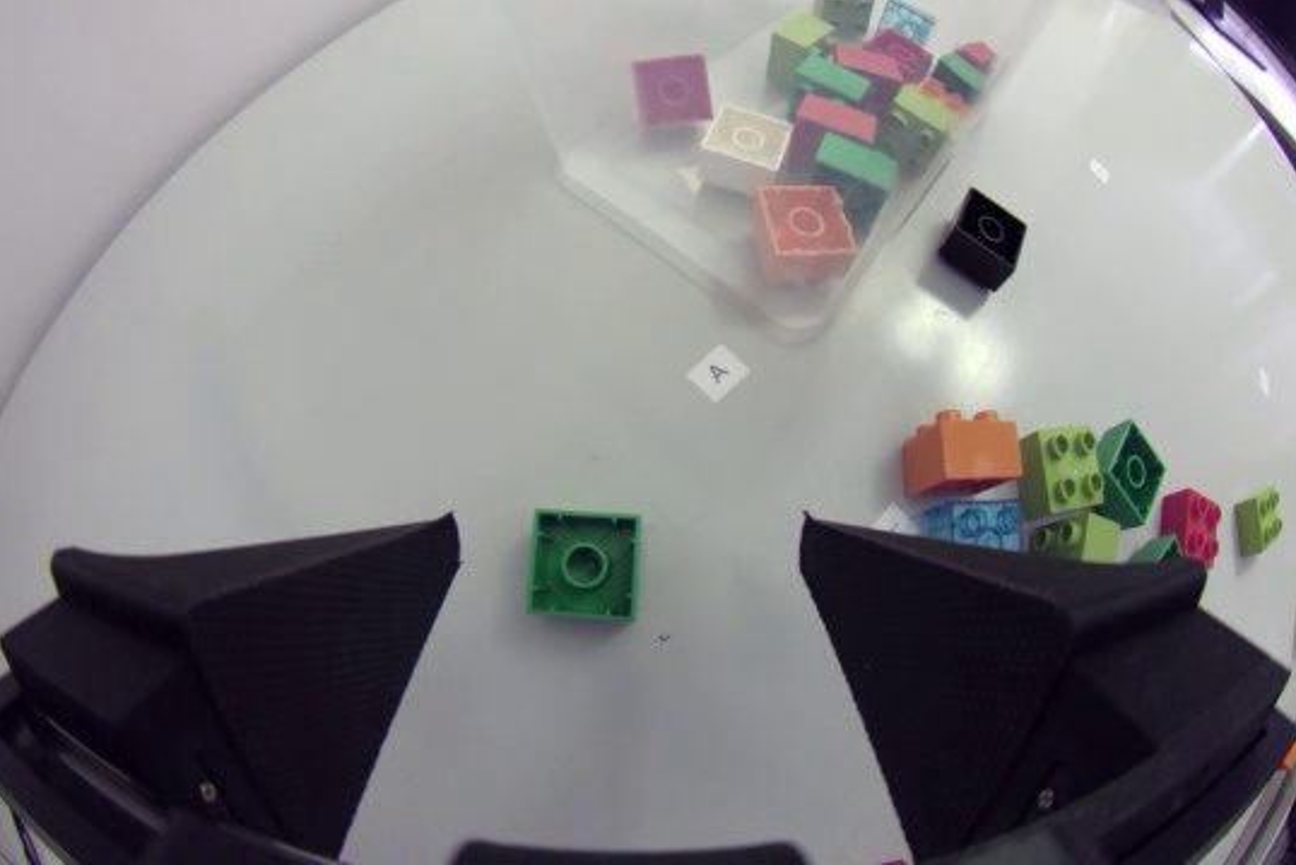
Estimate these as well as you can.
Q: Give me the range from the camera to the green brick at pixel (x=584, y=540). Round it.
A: about 16 centimeters
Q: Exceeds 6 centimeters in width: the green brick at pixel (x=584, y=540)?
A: no
